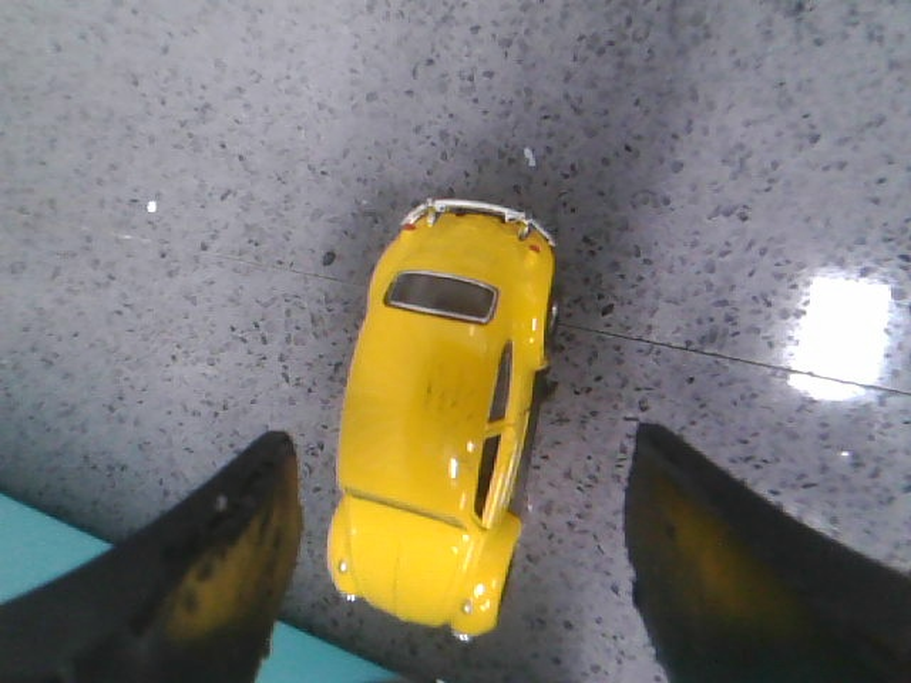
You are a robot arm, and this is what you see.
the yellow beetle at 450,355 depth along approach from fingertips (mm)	41
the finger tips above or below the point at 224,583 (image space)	above
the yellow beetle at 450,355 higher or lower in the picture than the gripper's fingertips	higher
